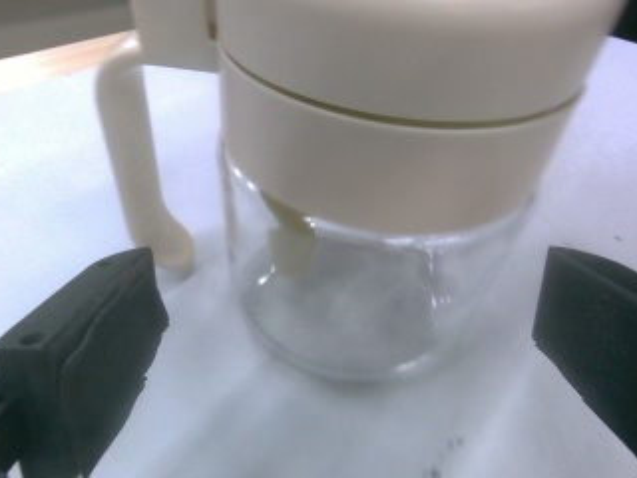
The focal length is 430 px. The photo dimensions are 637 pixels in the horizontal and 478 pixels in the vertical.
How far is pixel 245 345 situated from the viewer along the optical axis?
14.6 cm

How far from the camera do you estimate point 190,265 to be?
6.57 inches

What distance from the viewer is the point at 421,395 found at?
13.9 cm

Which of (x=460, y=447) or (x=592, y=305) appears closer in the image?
(x=592, y=305)

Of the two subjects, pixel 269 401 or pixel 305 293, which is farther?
pixel 305 293

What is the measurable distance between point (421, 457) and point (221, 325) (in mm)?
76

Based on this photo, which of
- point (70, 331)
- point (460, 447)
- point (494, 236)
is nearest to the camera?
point (70, 331)

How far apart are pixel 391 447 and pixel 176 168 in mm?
156

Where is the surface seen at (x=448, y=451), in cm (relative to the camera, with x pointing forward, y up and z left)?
(12.7, -6.2, -3.8)

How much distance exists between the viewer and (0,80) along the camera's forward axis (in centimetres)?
30.2

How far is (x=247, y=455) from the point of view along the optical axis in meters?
0.122

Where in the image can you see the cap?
(399, 128)

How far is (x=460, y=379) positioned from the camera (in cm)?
14.4

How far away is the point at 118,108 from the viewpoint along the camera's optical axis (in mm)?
111

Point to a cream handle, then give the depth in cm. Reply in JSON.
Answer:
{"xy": [134, 170], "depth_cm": 12.5}

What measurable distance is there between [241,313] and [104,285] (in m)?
0.084

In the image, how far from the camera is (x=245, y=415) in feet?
0.424

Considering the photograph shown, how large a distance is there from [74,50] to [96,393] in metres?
0.371

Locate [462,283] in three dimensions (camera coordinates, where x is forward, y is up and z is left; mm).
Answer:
(173, -18, -57)
